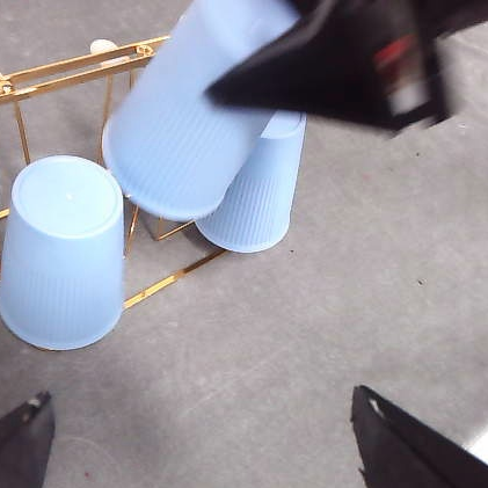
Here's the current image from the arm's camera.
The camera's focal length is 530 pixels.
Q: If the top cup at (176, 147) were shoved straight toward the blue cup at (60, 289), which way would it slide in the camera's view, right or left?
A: left
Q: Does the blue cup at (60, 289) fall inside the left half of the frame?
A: yes
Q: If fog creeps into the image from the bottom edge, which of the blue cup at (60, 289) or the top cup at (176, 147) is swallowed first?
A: the blue cup
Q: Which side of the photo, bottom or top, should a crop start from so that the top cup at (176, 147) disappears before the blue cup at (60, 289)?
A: top
